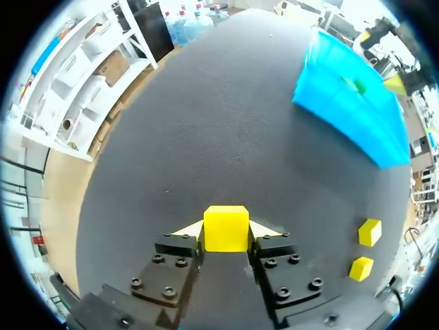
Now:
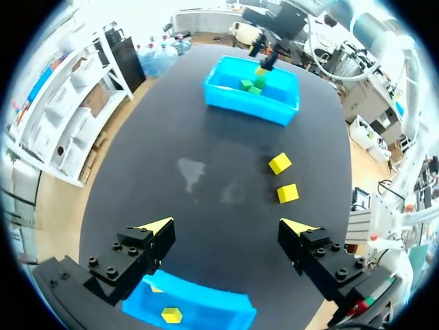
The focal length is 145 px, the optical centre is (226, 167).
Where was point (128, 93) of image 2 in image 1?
[152, 62]
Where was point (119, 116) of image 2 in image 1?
[138, 86]
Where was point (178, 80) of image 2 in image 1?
[230, 44]
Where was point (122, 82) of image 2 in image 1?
[145, 49]
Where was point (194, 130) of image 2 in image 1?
[271, 155]
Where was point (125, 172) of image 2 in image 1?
[125, 213]
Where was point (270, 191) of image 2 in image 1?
[347, 264]
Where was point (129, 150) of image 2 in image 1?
[132, 171]
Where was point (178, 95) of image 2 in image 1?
[233, 70]
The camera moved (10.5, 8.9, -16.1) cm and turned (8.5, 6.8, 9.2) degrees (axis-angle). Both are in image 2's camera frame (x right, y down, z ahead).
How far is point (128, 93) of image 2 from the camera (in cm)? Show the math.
Same point in image 1: (152, 62)
Lens distortion: too large to triangulate
Depth ≈ 115.3 cm
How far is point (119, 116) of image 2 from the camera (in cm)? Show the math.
Same point in image 1: (138, 86)
Lens distortion: too large to triangulate
Depth ≈ 118.8 cm
